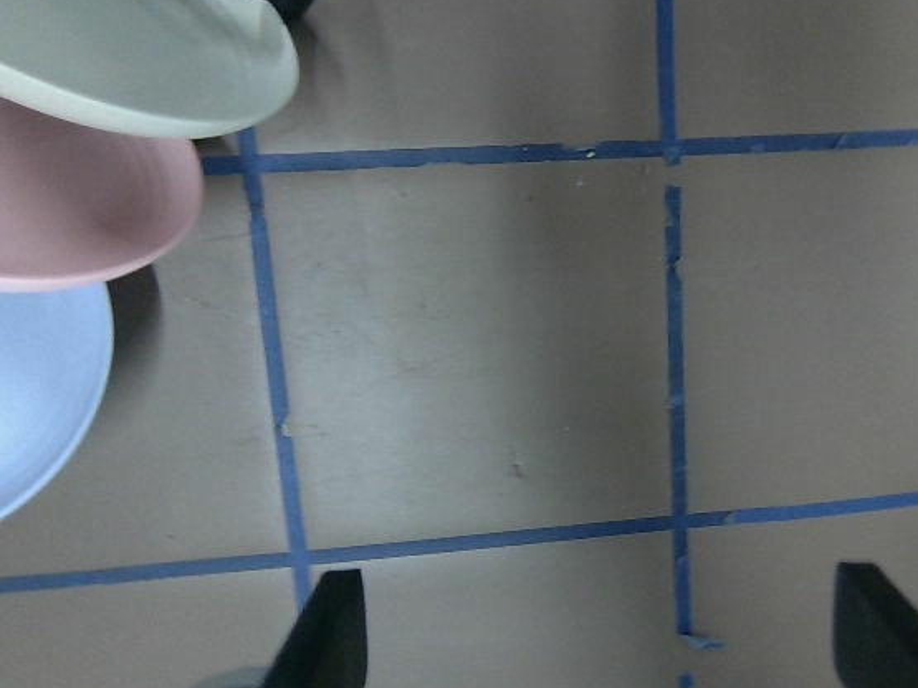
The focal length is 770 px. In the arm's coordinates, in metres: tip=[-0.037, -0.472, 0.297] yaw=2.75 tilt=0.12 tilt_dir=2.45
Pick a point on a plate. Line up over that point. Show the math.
Plate: pixel (129, 35)
Spot straight below the gripper: (500, 332)
Offset right in the image ≈ -0.163 m
Offset up in the image ≈ 0.153 m
Image right, in the arm's axes = (cos(yaw), sin(yaw)) = (cos(2.75), sin(2.75)) = (-0.924, 0.382)
Image up, in the arm's axes = (-sin(yaw), cos(yaw)) = (-0.382, -0.924)
Move = offset right × image right + offset up × image up = -0.163 × (-0.924, 0.382) + 0.153 × (-0.382, -0.924) = (0.092, -0.204) m
Goal = tip + move = (-0.037, -0.472) + (0.092, -0.204) = (0.055, -0.676) m
Distance to move = √(0.092² + (-0.204)²) = 0.224 m
Lined up already (within 0.02 m)? 0.224 ≥ 0.02, so no
